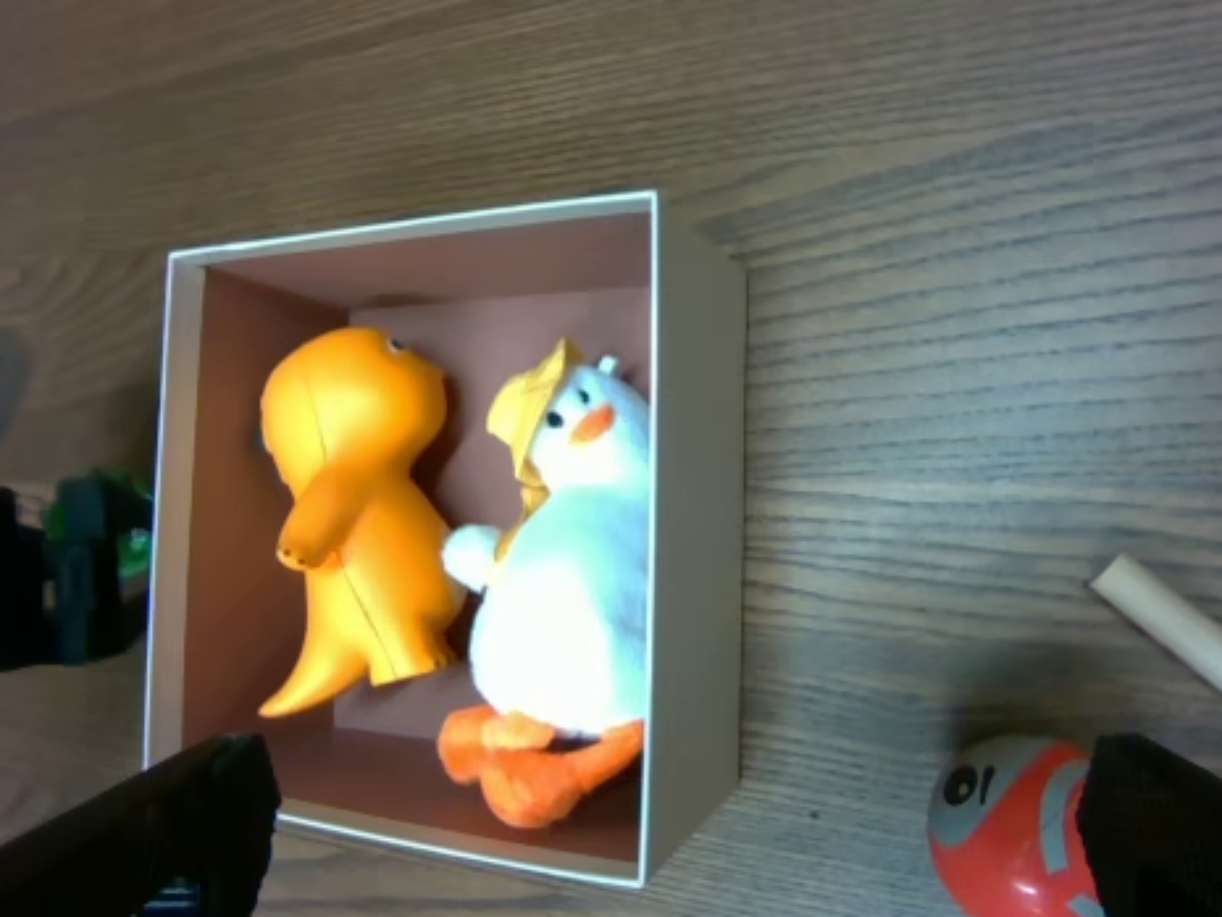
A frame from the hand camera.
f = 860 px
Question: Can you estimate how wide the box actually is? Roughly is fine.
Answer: approximately 0.21 metres

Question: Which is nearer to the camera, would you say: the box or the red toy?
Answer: the red toy

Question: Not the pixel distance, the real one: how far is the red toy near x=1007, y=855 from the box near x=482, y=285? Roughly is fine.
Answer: approximately 0.26 metres

